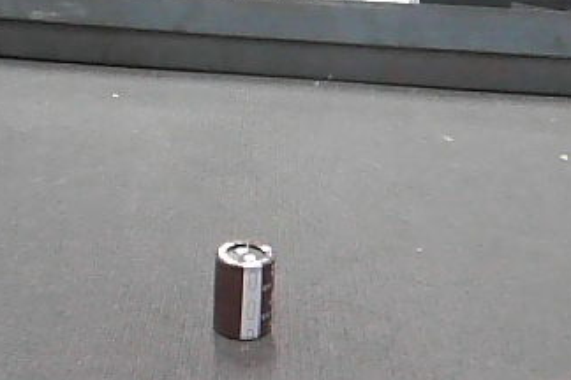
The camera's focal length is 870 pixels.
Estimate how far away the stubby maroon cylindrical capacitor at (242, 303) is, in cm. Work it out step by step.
True size ~ 4.9 cm
Edges: (241, 339), (246, 242)
Size in the image = sqrt((246 - 241)**2 + (339 - 242)**2) = 97 px
Depth = focal length * true size / size in the image = 870 * 4.9 / 97 = 43.9 cm
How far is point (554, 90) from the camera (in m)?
0.924
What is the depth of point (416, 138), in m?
0.763
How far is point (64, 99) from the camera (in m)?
0.821
